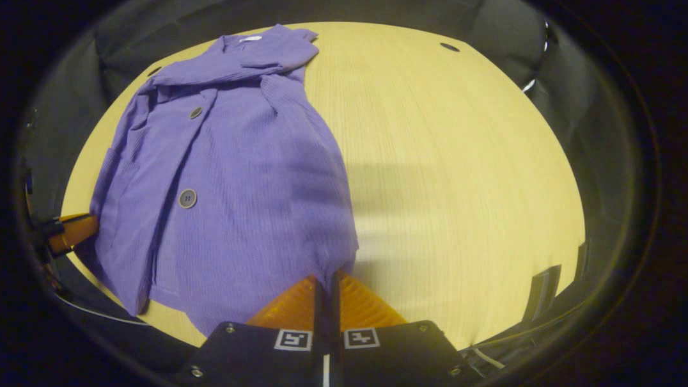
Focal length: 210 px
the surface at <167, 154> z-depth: 6.4 in
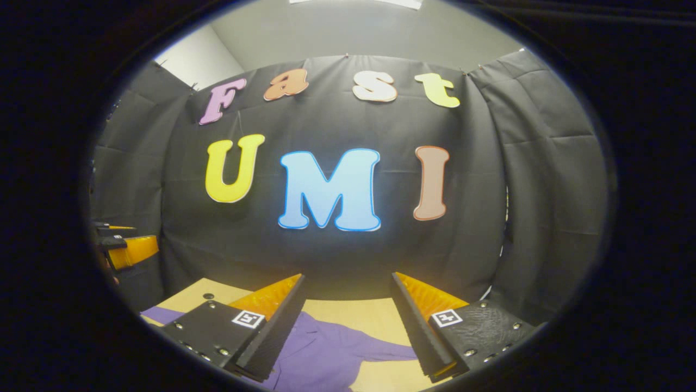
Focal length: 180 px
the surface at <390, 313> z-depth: 19.7 in
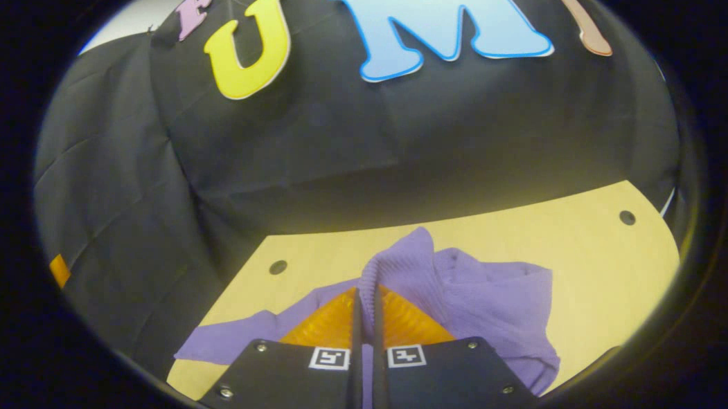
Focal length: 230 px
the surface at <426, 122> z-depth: 14.8 in
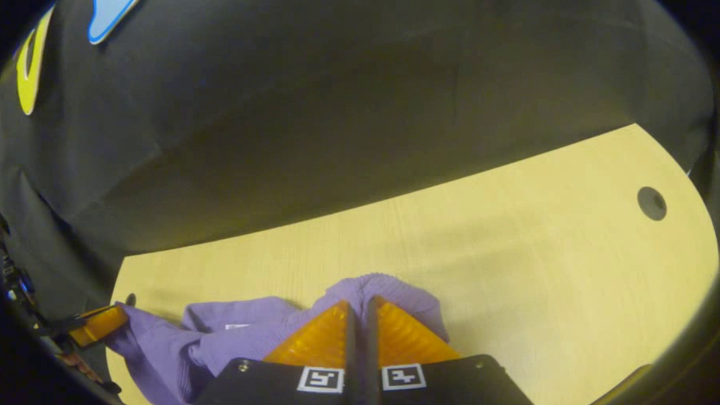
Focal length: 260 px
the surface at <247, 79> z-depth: 7.0 in
